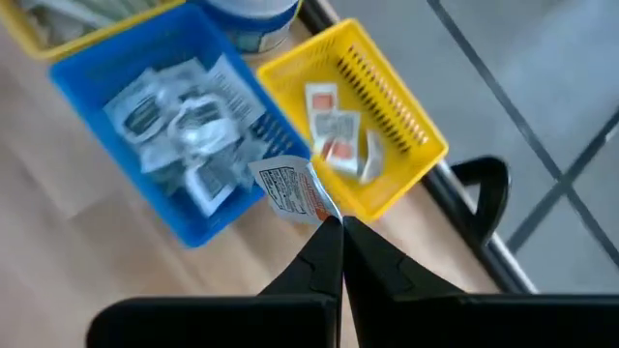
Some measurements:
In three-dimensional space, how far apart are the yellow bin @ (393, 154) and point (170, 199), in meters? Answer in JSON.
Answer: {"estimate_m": 0.215}
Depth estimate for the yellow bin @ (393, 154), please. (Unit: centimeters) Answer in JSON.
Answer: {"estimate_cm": 32.6}
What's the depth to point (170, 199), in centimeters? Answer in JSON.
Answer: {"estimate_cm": 23.6}
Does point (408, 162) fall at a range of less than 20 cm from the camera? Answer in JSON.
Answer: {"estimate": false}
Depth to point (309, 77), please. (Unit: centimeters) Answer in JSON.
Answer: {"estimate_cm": 31.3}
